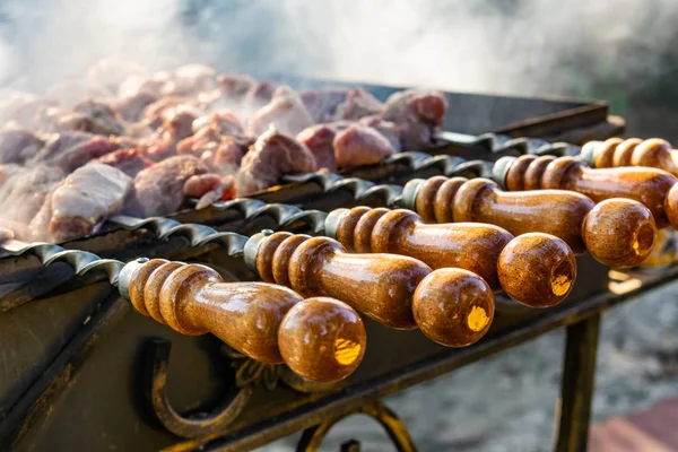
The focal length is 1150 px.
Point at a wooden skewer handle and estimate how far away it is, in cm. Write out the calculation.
Location: (539, 215)
Opposite edges: (406, 188), (652, 237)
Size in pixels = √((652 - 406)² + (237 - 188)²) = 251 px
Real size ≈ 11.5 cm
Depth = focal length · real size / size in pixels = 1150 · 11.5 / 251 = 52.7 cm
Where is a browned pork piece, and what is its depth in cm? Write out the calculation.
Location: (81, 202)
Opposite edges: (34, 234), (123, 173)
Size in pixels = √((123 - 34)² + (234 - 173)²) = 108 px
Real size ≈ 6.9 cm
Depth = focal length · real size / size in pixels = 1150 · 6.9 / 108 = 73.5 cm
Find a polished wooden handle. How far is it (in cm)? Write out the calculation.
Location: (459, 248)
Opposite edges: (328, 218), (574, 275)
Size in pixels = √((574 - 328)² + (275 - 218)²) = 253 px
Real size ≈ 11.0 cm
Depth = focal length · real size / size in pixels = 1150 · 11.0 / 253 = 50.0 cm
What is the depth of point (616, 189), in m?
0.56
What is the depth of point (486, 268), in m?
0.48
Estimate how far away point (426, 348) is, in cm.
87.2
